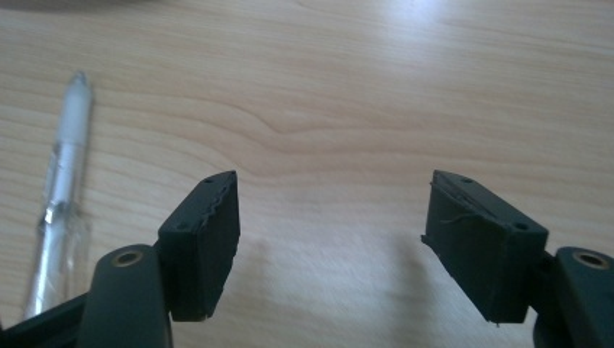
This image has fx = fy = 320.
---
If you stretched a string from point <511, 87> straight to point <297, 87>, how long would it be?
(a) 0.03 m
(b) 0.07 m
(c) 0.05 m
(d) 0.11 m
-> (d)
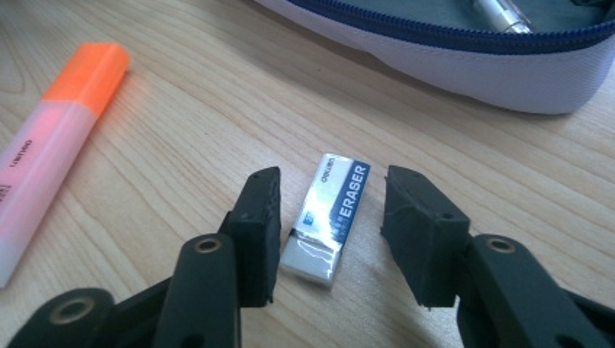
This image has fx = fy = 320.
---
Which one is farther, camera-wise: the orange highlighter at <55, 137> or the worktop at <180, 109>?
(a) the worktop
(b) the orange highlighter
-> (a)
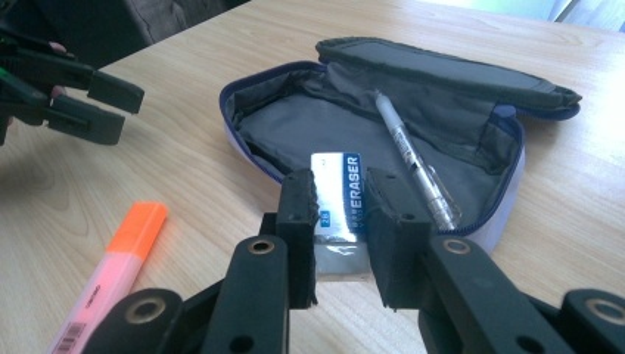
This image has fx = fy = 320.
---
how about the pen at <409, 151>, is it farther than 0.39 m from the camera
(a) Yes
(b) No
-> (b)
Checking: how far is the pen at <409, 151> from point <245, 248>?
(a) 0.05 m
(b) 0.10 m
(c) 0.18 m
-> (c)
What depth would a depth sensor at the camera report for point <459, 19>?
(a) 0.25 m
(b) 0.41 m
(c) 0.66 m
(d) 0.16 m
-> (b)
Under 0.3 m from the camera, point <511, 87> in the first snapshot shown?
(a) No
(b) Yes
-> (b)
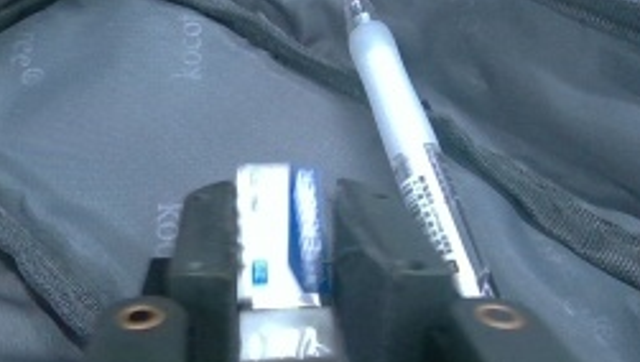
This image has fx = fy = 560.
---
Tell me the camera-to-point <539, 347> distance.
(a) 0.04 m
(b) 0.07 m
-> (b)
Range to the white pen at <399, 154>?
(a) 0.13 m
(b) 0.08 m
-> (a)
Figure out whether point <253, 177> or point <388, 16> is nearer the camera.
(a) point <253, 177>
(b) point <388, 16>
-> (a)
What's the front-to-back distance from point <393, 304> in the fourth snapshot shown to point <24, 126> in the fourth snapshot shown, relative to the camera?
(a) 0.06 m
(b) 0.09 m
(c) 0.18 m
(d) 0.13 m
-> (a)
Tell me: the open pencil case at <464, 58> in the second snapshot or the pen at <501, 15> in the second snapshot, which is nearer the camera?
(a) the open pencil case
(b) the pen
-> (a)
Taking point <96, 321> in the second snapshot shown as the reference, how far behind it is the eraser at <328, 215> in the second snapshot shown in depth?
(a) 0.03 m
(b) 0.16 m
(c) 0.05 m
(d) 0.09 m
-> (c)
